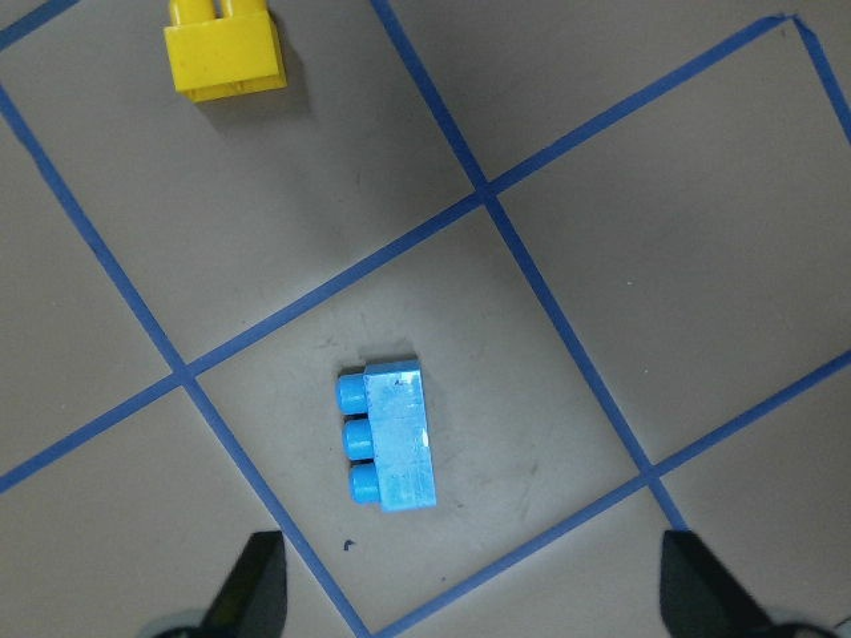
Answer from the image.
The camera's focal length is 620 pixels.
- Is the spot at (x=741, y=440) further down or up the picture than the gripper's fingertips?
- Up.
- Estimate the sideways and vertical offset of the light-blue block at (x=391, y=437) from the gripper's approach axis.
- 3.6 cm to the left, 4.1 cm down.
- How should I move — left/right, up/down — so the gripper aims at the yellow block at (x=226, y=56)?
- 12.9 cm to the left, 18.8 cm up.
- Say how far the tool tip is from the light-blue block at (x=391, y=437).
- 23.3 cm.
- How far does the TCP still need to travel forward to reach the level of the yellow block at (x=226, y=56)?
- 21.3 cm.
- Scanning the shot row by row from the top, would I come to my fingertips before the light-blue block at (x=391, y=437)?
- No.
